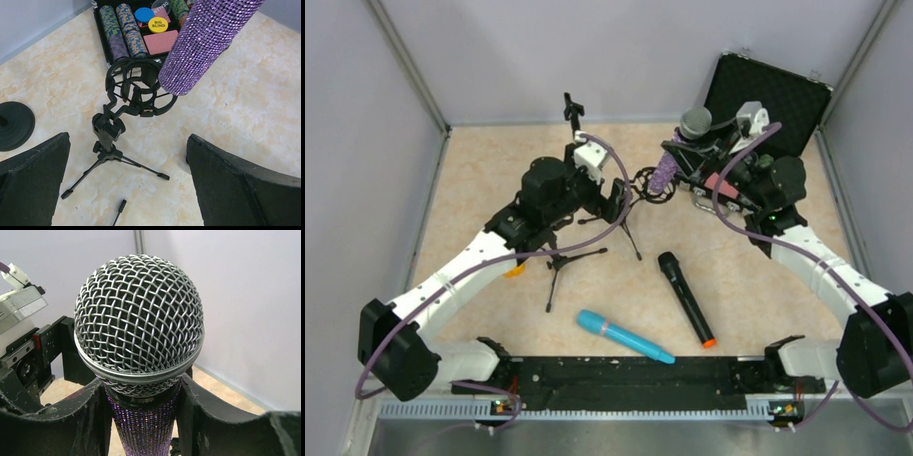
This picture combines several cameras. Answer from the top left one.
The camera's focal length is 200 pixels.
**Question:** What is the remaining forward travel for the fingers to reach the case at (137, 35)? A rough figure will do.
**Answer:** About 36 cm.

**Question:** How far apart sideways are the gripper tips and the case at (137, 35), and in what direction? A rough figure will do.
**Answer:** Best guess: 3 cm right.

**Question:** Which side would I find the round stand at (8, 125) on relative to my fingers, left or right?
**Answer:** The answer is left.

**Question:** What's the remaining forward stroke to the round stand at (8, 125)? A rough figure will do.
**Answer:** 17 cm.

